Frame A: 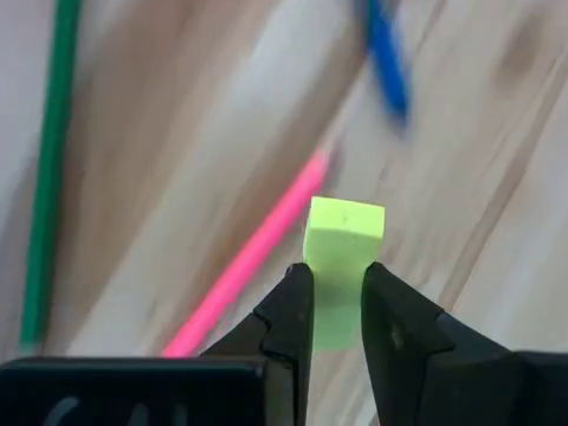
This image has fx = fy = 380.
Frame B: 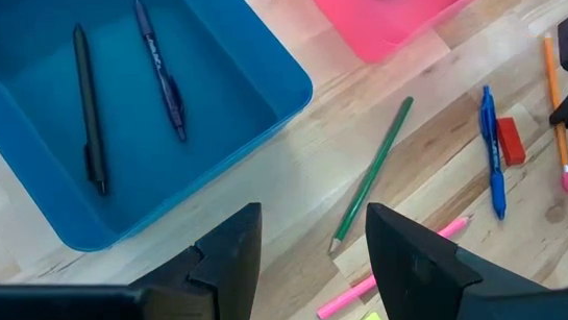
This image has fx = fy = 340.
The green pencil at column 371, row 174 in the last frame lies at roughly 30.6 centimeters from the camera.
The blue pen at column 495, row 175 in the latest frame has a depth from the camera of 33.0 centimeters.
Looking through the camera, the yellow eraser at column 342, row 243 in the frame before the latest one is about 9.9 centimeters away.
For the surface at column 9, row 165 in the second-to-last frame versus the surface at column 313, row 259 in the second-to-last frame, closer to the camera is the surface at column 313, row 259 in the second-to-last frame.
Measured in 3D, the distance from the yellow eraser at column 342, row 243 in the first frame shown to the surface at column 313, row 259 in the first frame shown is 0.9 centimeters.
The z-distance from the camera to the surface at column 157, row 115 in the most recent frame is 28.3 centimeters.
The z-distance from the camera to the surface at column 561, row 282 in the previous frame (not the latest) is 19.9 centimeters.
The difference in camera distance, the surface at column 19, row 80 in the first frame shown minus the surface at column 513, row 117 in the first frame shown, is -4.7 centimeters.
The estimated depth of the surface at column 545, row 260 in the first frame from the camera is 19.5 centimeters.
